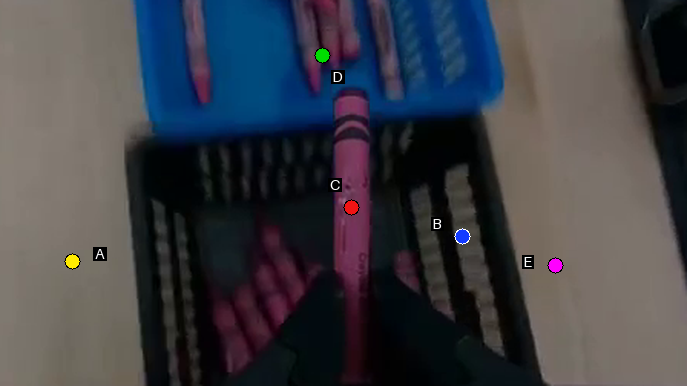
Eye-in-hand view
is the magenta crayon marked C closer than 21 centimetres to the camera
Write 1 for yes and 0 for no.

1

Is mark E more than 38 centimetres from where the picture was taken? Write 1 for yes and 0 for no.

0

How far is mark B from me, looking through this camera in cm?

~17.6 centimetres

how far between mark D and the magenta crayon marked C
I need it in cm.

~12.5 centimetres

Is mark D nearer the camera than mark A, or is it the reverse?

mark A

